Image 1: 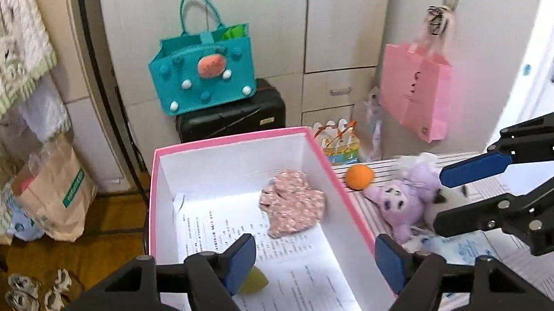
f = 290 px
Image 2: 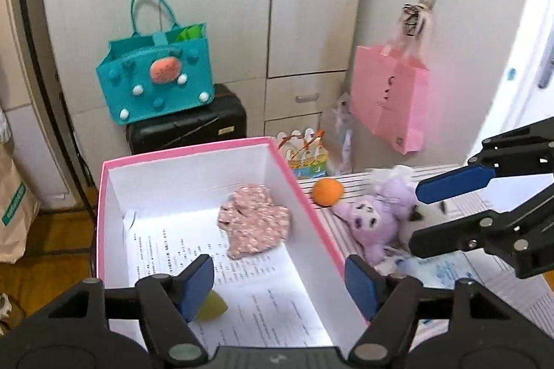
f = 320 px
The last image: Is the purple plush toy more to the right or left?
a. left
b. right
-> b
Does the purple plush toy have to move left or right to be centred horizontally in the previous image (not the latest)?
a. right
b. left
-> b
